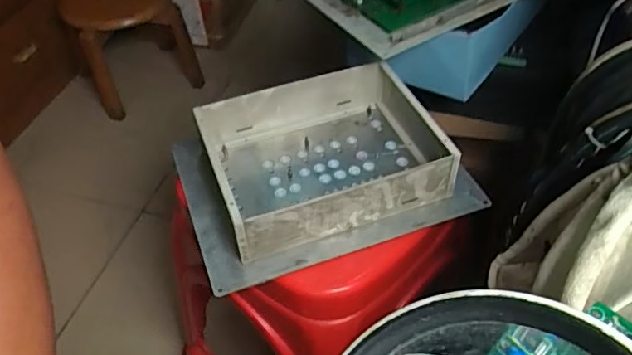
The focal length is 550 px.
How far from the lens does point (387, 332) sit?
149 mm

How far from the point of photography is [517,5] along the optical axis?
64.8 centimetres

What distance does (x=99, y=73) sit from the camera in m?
1.271

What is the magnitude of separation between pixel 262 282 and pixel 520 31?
45.9 centimetres

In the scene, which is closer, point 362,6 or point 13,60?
point 362,6

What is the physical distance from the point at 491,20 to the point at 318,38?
784 mm

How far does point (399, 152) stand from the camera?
64.2 cm

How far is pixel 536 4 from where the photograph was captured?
0.684 m

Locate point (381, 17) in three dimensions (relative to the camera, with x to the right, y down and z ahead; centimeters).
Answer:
(7.7, -18.6, 64.1)

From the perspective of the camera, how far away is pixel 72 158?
1429 mm

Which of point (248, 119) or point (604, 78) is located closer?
point (604, 78)

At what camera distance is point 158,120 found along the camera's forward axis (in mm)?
1418

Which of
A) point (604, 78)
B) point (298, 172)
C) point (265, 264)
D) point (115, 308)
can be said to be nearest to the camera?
point (604, 78)

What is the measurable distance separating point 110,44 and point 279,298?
1214 millimetres

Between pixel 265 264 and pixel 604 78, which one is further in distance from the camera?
pixel 265 264

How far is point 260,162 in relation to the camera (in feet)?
2.126

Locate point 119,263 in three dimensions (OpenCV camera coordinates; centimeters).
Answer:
(-41.4, 18.1, 116.6)

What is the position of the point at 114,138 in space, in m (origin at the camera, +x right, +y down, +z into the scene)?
(-0.518, -0.099, 1.422)

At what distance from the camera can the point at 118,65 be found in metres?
1.446

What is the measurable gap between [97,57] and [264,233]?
2.952 feet

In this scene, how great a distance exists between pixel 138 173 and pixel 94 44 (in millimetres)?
330

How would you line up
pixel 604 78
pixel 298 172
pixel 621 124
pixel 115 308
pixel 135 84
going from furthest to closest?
pixel 135 84
pixel 115 308
pixel 298 172
pixel 604 78
pixel 621 124

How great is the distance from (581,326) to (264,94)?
0.539 m
